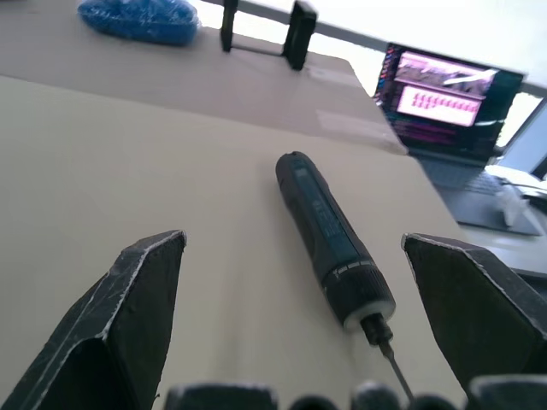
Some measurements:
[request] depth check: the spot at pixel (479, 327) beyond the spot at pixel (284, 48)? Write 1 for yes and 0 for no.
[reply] 0
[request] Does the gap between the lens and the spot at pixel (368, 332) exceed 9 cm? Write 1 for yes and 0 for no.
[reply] 1
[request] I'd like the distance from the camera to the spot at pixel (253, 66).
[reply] Approximately 52.8 cm
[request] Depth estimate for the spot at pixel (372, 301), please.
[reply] Approximately 19.2 cm
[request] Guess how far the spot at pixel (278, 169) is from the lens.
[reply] Approximately 29.9 cm
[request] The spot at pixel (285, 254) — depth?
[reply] Approximately 24.3 cm
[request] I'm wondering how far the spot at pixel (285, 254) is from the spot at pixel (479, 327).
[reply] Approximately 17.7 cm
